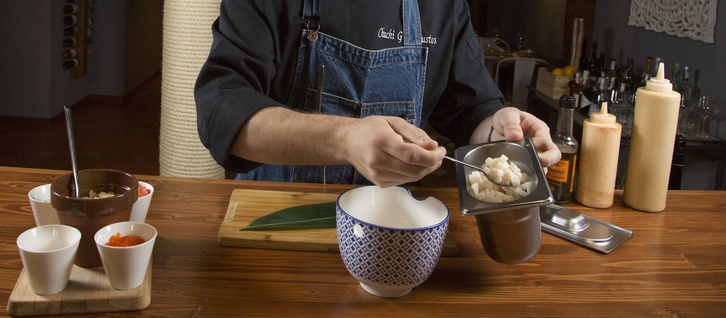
Could you estimate how far the orange sauce squeeze bottle at pixel (598, 160) is from the camera?

~1.62 meters

Can you estimate how wide the brown ceramic bowl at pixel (93, 207) actually is?

~0.11 meters

Is the orange sauce squeeze bottle at pixel (598, 160)'s width bigger than 0.03 meters? Yes or no?

yes

width of the blue and white patterned bowl at pixel (389, 238)?

~0.14 meters

